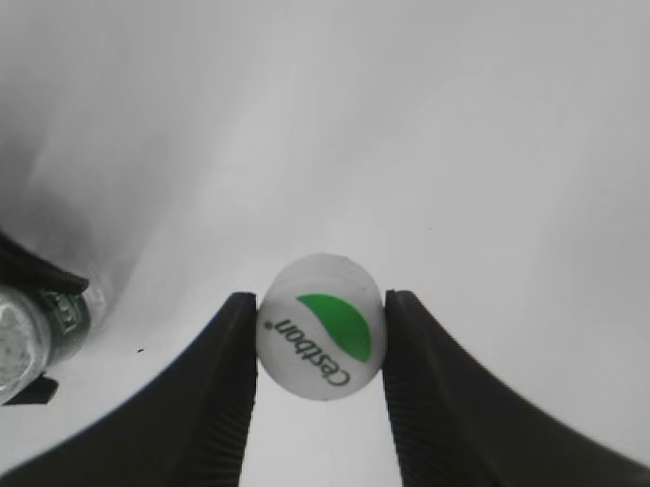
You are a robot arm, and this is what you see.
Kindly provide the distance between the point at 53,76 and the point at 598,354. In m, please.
~0.404 m
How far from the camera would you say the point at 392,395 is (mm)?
~110 mm
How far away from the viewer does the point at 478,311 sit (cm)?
~34.3 cm
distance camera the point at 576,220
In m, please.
~0.342 m
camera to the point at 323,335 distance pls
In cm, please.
~11.1 cm
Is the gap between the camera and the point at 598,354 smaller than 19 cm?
No
